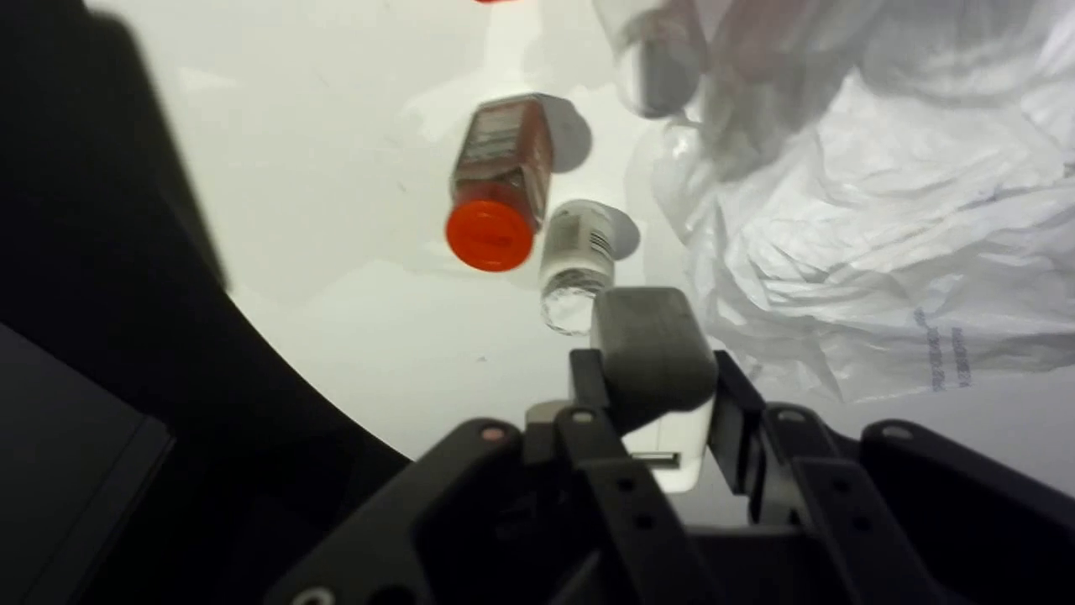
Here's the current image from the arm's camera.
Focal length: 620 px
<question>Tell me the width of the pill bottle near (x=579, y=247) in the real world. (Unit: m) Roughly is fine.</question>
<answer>That'd be about 0.04 metres.</answer>
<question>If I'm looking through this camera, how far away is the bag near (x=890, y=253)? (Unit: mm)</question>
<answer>Roughly 396 millimetres.</answer>
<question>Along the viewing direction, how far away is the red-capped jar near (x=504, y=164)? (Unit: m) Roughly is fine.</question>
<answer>Close to 0.30 metres.</answer>
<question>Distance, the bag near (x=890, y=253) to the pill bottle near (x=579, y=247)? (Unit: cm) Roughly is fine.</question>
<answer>approx 20 centimetres</answer>
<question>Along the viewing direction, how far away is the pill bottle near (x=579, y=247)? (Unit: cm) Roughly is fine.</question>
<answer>Estimated at 37 centimetres.</answer>
